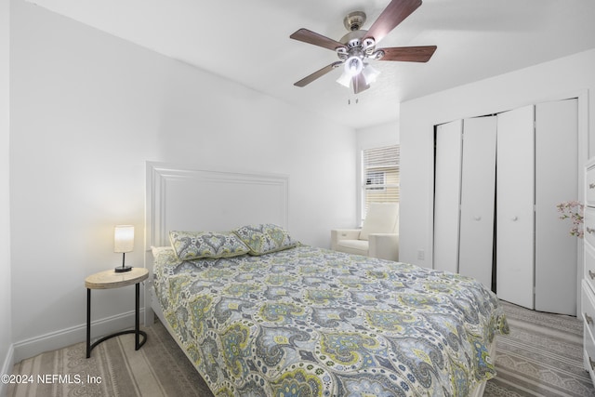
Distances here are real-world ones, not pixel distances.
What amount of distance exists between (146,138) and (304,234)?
2385mm

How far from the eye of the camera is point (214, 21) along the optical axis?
1.99 metres

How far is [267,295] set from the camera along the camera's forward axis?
141cm

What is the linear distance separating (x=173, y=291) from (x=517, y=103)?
3.70 metres

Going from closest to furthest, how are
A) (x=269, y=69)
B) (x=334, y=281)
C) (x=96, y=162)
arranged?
(x=334, y=281), (x=96, y=162), (x=269, y=69)

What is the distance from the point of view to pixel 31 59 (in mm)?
1852

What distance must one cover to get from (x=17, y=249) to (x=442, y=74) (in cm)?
407

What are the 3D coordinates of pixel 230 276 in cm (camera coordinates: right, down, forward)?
(-47, 54, 178)

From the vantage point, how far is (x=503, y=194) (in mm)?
2836

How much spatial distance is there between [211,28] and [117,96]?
101 cm

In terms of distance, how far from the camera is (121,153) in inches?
88.0

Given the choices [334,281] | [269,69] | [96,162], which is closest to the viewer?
[334,281]

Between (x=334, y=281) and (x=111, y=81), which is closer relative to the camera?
(x=334, y=281)

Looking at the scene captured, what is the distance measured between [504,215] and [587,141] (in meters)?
0.93

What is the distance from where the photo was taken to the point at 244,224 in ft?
10.1

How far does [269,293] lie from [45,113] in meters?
2.12

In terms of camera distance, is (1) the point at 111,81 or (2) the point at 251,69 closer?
(1) the point at 111,81

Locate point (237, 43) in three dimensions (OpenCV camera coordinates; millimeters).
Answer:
(-529, -1370, 2258)

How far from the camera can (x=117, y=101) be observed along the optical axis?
2229mm

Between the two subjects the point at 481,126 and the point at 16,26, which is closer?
the point at 16,26

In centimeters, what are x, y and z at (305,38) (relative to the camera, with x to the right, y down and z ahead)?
(5, -103, 165)

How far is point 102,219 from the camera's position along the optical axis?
2.13 meters

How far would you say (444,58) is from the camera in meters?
2.47
